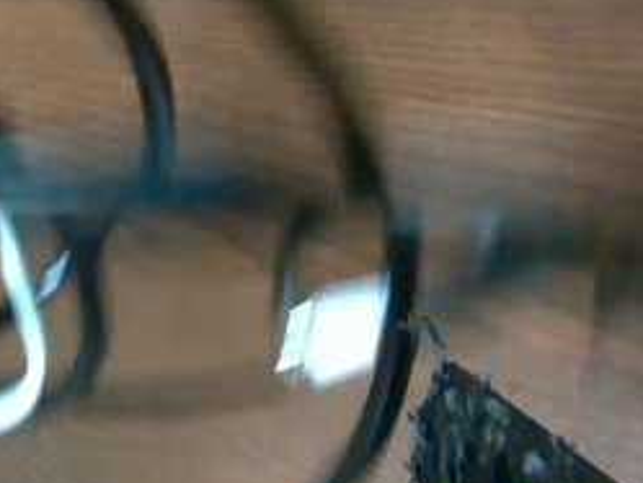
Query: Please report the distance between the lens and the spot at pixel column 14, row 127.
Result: 0.530 m
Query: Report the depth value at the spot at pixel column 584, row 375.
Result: 0.322 m
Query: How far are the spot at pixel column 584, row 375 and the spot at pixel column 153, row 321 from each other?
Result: 0.206 m
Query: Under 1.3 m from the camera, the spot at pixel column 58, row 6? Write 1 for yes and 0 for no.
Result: 1
